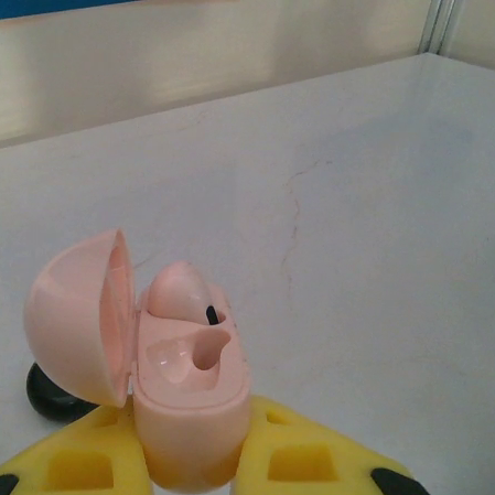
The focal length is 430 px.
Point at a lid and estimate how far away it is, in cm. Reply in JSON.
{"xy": [78, 313], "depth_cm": 6.8}
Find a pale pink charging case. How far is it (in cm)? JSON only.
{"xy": [93, 341], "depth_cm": 6.7}
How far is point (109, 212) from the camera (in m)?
0.400
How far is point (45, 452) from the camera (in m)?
0.069
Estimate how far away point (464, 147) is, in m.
0.469
